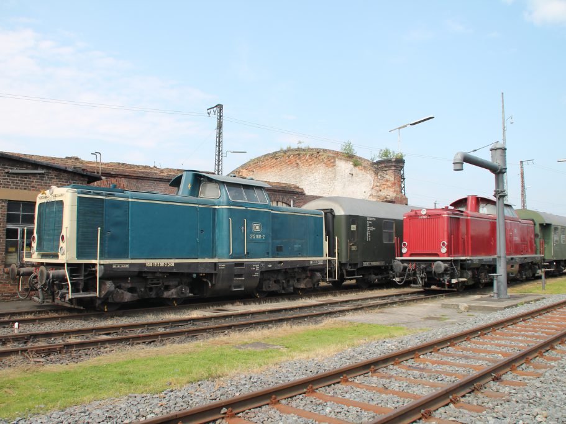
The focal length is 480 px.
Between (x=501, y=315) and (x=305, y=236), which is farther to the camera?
(x=305, y=236)

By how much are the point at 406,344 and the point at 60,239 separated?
24.7 ft

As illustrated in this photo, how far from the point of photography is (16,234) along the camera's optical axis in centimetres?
1420

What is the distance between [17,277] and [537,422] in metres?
11.2

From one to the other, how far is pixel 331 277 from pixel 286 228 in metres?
3.86

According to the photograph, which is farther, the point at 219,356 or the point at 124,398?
the point at 219,356

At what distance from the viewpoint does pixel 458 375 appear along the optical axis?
20.1 ft

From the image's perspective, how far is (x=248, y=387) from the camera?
5.52 m

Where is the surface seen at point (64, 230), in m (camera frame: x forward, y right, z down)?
(10.34, -4.76, 0.41)

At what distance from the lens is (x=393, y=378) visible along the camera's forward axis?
19.8 ft

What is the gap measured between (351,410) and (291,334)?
4.45 m

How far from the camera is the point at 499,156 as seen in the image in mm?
14463

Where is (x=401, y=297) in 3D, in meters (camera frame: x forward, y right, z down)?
(15.45, 3.81, 2.77)

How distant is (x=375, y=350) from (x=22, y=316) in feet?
26.2

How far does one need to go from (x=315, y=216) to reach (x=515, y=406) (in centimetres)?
1165

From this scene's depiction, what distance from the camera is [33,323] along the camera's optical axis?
9.92 metres

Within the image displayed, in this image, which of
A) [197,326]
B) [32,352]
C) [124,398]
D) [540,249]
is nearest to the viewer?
[124,398]

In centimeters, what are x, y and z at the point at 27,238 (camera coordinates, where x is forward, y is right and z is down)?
(1442, -778, 79)

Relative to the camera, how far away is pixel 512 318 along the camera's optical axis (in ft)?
33.2

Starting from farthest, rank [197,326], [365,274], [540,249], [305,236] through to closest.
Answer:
1. [540,249]
2. [365,274]
3. [305,236]
4. [197,326]

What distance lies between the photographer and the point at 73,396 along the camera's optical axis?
533 centimetres

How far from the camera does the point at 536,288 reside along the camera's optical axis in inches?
729

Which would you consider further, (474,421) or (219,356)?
(219,356)
